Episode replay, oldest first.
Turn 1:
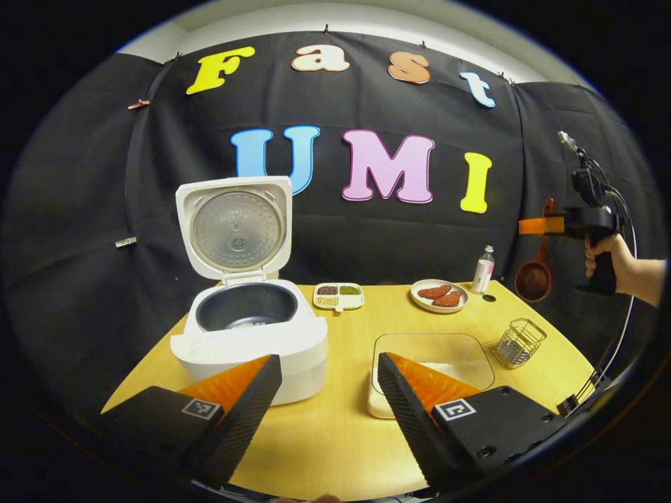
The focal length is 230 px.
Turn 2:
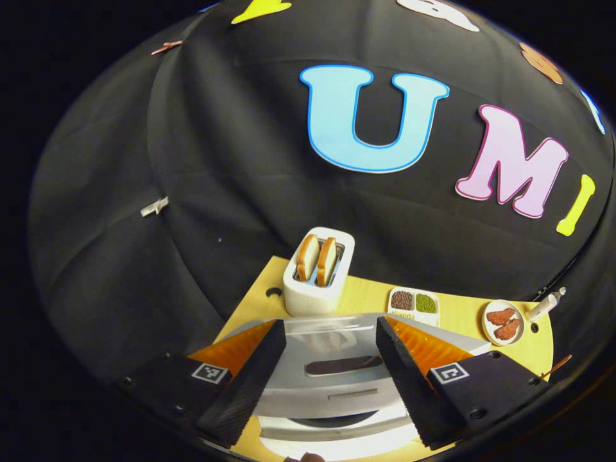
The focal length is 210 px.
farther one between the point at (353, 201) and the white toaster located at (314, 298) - The point at (353, 201).
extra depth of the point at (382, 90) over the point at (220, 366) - 25 centimeters.
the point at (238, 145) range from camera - 48 centimeters.
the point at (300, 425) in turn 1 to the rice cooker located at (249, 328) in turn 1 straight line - 22 centimeters.
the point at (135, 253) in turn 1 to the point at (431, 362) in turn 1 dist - 110 centimeters.
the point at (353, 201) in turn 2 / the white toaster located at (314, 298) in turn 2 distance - 30 centimeters.
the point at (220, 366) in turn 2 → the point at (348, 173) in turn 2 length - 49 centimeters.
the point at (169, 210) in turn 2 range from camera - 60 centimeters.
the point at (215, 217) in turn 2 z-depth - 65 centimeters.
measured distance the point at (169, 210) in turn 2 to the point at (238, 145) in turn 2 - 36 centimeters.
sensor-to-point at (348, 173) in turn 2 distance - 48 centimeters.
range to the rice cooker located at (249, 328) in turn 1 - 27 centimeters.
